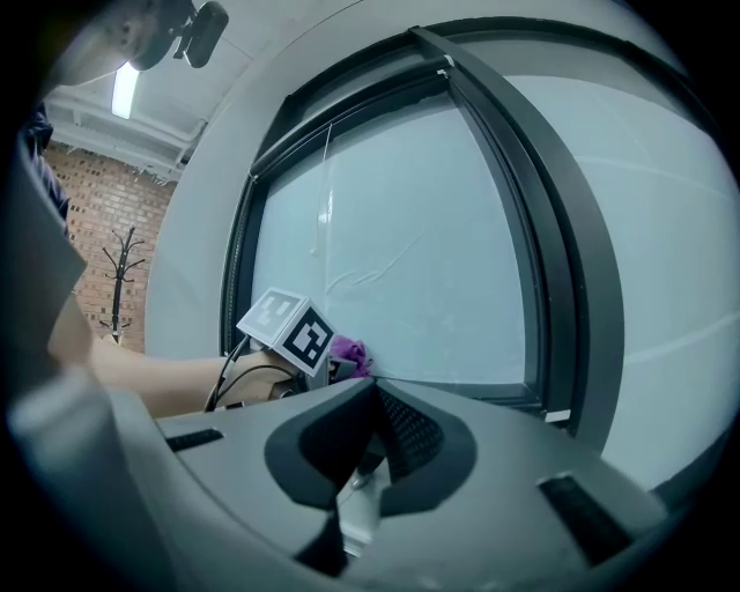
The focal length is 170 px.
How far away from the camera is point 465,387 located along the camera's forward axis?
0.24 meters

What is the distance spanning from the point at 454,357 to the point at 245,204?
2.780 feet

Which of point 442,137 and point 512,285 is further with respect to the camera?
point 442,137

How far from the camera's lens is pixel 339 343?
300mm

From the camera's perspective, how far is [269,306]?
17.3 centimetres

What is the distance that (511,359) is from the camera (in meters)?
0.22

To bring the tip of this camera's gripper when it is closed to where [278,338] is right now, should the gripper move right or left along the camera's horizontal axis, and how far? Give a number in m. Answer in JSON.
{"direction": "left", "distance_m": 0.079}

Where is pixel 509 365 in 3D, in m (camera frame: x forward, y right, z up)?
(0.217, 0.213, -0.112)

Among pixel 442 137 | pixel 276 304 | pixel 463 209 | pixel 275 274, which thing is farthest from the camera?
pixel 275 274

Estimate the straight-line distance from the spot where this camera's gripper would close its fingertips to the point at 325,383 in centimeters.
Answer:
13.0

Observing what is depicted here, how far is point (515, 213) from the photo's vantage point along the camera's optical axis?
20.2cm

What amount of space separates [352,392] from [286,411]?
3.5 centimetres

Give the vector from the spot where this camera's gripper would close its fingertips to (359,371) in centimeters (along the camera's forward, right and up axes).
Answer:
(18.4, -1.5, -8.4)

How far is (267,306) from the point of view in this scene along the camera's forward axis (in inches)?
6.84

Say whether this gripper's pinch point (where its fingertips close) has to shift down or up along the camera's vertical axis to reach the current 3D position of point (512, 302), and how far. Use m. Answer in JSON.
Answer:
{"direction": "up", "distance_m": 0.039}

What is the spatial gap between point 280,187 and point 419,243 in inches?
25.14

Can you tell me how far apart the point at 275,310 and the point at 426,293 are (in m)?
0.23

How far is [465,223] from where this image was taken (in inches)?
10.94

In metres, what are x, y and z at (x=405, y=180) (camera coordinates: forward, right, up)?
(0.346, 0.076, 0.251)

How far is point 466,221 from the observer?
27.7cm

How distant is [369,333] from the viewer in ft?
1.10

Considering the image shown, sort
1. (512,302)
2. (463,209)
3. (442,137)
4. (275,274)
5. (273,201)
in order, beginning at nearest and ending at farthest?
(512,302) < (463,209) < (442,137) < (275,274) < (273,201)

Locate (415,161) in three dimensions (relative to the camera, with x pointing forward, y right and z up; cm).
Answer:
(34.1, 10.2, 30.6)

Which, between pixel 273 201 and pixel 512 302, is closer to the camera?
pixel 512 302

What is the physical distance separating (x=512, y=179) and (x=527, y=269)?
13.6 centimetres

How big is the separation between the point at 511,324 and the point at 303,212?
59.2cm

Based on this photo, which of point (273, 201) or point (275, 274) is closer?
point (275, 274)
